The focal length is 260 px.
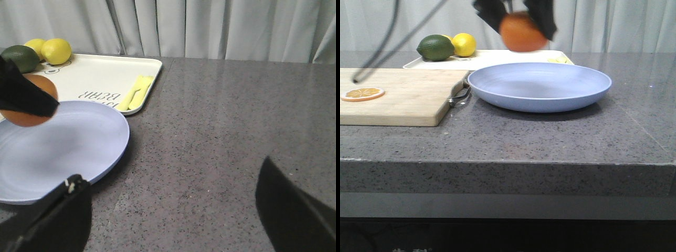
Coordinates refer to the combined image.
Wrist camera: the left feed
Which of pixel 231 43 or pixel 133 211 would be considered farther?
pixel 231 43

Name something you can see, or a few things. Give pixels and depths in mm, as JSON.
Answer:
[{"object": "small yellow utensil", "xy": [134, 92], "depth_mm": 552}]

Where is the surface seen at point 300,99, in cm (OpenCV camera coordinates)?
(27.2, -4.2, 53.1)

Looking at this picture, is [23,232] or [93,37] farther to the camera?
[93,37]

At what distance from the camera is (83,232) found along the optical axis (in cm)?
10.8

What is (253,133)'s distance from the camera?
0.44m

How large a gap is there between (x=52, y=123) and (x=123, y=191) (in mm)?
205

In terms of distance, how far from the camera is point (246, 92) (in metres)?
0.56

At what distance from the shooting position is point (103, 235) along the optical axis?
29.2 cm

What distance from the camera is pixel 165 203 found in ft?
1.07

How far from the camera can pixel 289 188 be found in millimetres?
93

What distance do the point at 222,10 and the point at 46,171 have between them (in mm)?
537

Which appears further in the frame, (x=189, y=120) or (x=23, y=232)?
(x=189, y=120)

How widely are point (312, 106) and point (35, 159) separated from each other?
1.647ft

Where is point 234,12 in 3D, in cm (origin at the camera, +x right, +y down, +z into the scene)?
(16.9, -26.4, 64.2)

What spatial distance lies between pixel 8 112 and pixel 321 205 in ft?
1.07

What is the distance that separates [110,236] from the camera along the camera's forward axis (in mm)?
291

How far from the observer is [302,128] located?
45.0 cm
